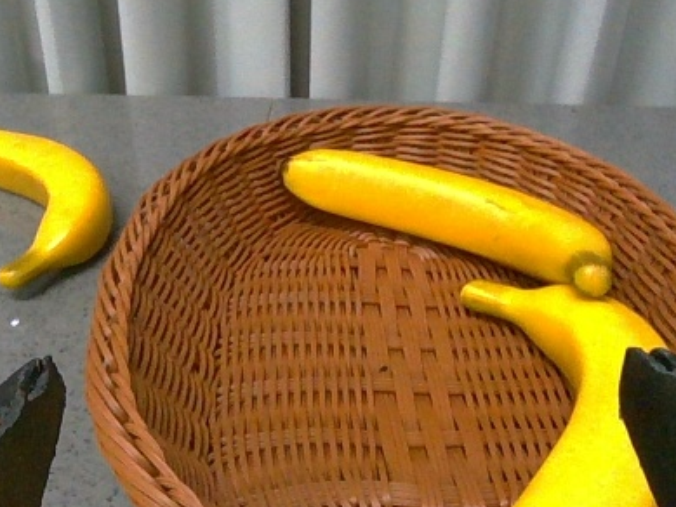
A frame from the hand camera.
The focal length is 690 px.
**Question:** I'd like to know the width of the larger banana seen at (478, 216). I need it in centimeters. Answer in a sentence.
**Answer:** Width-wise, the larger banana seen at (478, 216) comes in at 3.8 cm.

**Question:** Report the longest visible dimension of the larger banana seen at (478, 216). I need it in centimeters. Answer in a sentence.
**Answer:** Measured along its longest side, the larger banana seen at (478, 216) is about 17.5 cm.

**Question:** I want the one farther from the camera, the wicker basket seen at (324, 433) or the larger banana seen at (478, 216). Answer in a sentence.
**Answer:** When the wicker basket seen at (324, 433) and the larger banana seen at (478, 216) are compared by camera distance, the farther is the larger banana.

